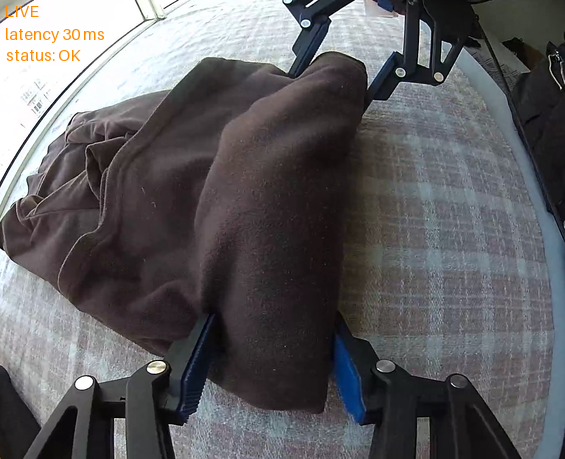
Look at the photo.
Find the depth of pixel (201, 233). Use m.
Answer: 0.116
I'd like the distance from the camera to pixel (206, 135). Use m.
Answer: 0.160
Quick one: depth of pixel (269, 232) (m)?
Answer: 0.100
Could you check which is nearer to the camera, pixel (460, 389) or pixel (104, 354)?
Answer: pixel (460, 389)
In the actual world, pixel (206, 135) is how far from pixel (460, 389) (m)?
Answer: 0.188
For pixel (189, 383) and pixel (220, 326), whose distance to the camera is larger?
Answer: pixel (220, 326)
